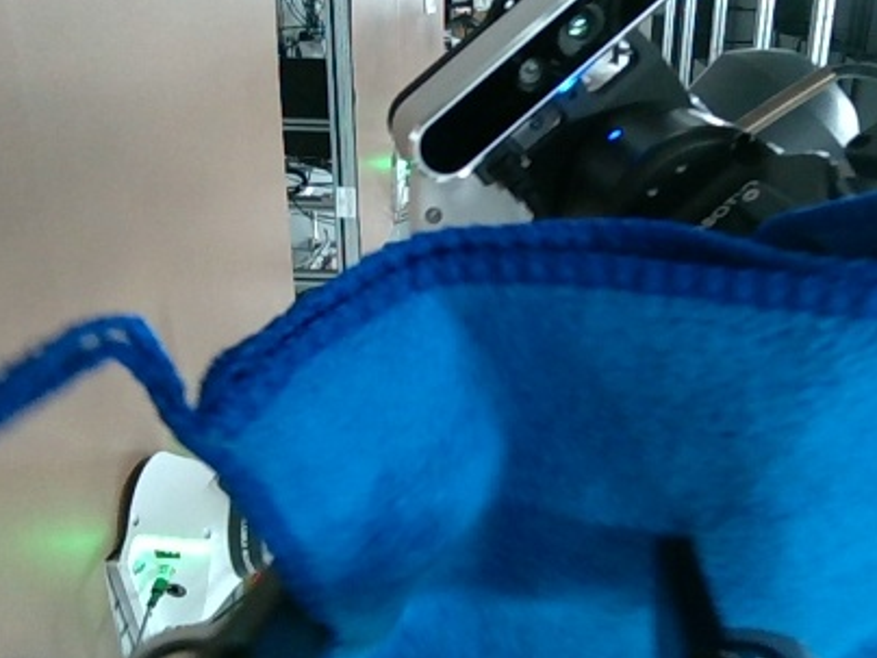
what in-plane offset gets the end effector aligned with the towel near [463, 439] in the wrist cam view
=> 2mm left; 41mm up
